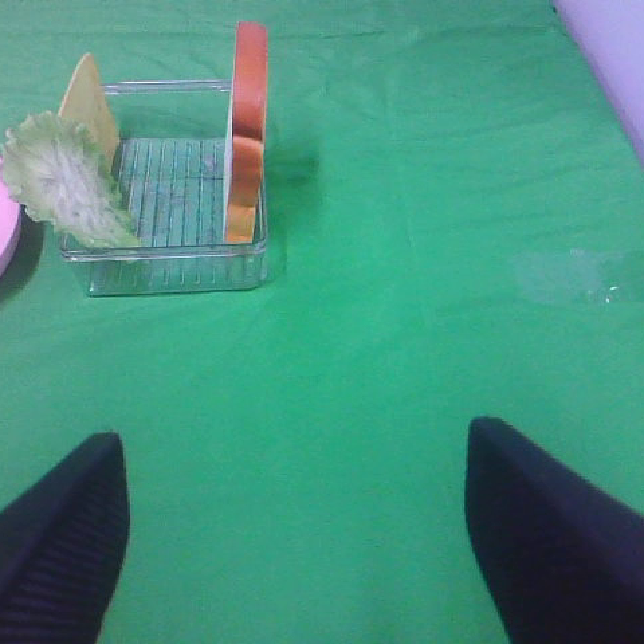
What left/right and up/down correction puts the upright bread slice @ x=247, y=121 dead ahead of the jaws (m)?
left 0.017 / up 0.027

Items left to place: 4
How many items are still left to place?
There are 4 items left to place.

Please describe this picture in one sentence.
A clear rack holding what look like a lettuce leaf and upright slices of bread sits on a green cloth, with two dark gripper fingers in the foreground.

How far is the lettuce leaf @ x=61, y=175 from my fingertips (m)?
0.379

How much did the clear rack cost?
I can't tell the rack's price from a photo.

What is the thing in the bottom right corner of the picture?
A dark gripper finger

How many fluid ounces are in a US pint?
There are 16 US fluid ounces in a US pint.

